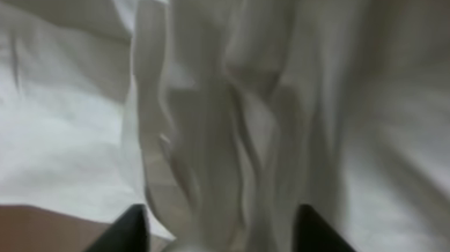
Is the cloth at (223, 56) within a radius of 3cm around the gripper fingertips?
no
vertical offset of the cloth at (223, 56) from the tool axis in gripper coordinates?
3.2cm up
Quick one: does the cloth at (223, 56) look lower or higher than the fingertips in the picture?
higher
